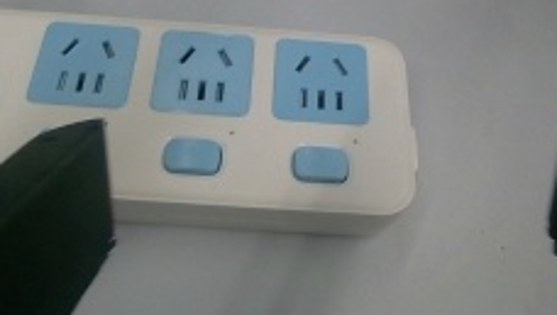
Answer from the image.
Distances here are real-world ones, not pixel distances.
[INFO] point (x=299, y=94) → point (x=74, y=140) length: 111 mm
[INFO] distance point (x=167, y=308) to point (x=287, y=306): 41 mm
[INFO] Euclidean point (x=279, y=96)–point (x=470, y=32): 109 mm
